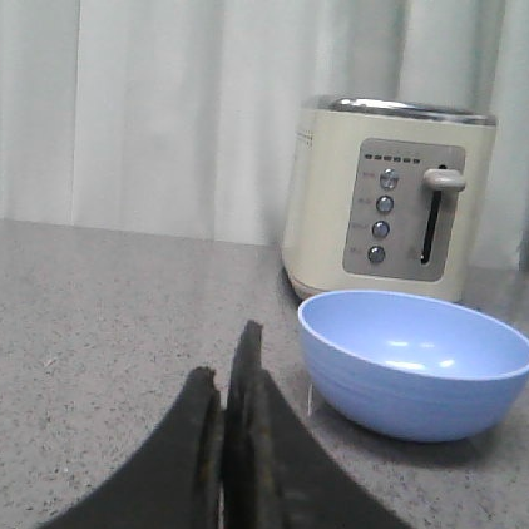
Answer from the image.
Align with the white appliance at column 389, row 174: left or right?
Hmm, right.

0.19 m forward along the gripper axis — would that still leave it short of the white appliance at column 389, row 174? Write 1 for yes and 0 for no.
1

